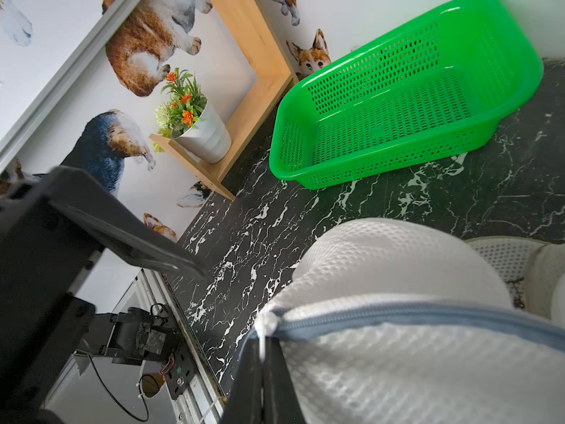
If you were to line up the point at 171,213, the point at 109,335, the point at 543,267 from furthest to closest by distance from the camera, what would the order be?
the point at 171,213 → the point at 109,335 → the point at 543,267

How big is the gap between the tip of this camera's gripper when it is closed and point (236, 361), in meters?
0.388

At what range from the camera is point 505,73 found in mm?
352

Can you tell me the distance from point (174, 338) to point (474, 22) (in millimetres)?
765

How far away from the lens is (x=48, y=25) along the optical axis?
17.43 inches

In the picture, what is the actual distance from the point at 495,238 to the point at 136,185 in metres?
0.752

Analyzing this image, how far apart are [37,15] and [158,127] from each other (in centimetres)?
28.2

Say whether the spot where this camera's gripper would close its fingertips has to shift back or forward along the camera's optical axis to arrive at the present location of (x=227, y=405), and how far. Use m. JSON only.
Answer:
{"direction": "back", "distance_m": 0.034}

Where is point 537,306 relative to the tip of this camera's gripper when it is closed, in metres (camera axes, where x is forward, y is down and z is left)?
(0.165, 0.036, -0.261)

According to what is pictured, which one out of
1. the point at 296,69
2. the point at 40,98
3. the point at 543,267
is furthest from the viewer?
the point at 296,69

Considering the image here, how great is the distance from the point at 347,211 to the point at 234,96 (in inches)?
20.36

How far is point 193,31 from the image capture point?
2.019 feet

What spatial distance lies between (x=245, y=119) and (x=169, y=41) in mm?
255

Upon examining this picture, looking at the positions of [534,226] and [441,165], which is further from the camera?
[441,165]

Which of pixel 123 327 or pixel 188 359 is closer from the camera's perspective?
pixel 123 327

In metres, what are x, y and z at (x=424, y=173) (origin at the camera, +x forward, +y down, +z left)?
(0.415, -0.059, -0.232)

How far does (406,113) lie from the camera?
1.597 ft

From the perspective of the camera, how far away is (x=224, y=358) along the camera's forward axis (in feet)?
1.412

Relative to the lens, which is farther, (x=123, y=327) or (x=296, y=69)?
(x=296, y=69)

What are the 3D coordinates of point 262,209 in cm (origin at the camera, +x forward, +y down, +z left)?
(56.8, -0.4, 5.2)

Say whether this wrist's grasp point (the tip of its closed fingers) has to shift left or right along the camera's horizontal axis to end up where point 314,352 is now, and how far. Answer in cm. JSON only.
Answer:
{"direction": "right", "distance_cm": 1.9}

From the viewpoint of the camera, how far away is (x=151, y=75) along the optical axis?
1.907ft

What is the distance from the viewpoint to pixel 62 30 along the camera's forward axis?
1.499 ft

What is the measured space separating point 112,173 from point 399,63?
71.1 centimetres

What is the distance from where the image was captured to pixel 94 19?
0.485m

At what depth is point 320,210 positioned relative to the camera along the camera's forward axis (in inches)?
19.06

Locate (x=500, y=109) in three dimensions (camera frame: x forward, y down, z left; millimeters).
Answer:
(303, -112, -254)
